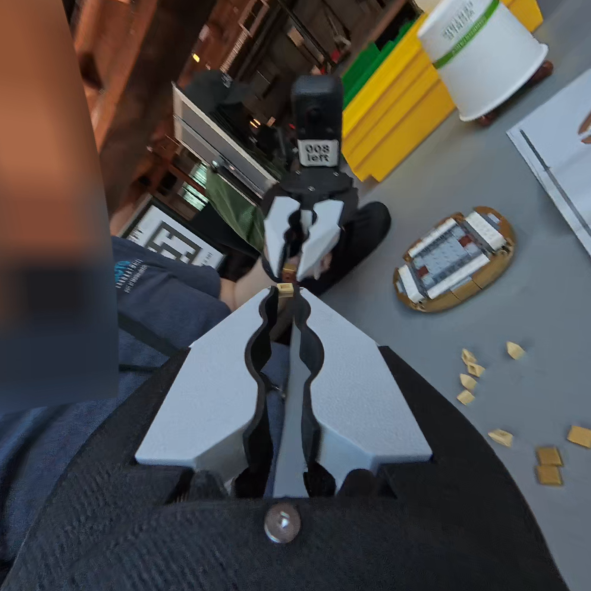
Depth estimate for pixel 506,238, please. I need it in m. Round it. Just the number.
0.23
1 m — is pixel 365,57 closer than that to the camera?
Nope.
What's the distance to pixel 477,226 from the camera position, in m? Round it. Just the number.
0.26
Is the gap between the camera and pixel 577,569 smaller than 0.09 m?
Nope.
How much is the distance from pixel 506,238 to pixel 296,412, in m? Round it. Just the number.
0.25
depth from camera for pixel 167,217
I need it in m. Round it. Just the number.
0.97
